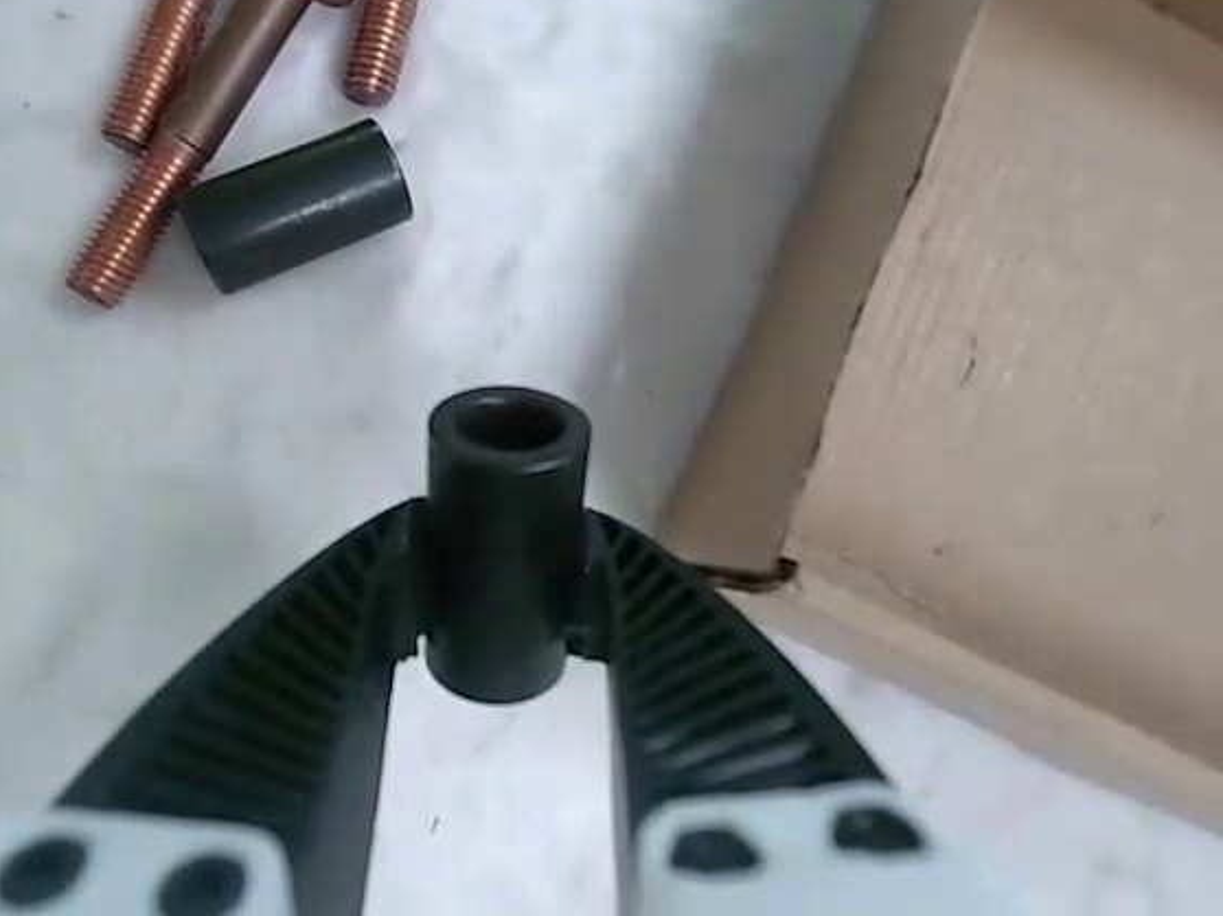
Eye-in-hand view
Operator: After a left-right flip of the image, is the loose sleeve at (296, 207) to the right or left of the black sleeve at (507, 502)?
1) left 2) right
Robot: 2
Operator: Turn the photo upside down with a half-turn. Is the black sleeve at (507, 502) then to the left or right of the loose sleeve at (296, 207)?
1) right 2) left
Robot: 2
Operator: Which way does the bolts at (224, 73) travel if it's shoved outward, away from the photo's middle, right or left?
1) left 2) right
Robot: 1
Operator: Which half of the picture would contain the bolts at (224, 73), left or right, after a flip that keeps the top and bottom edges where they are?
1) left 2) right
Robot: 2
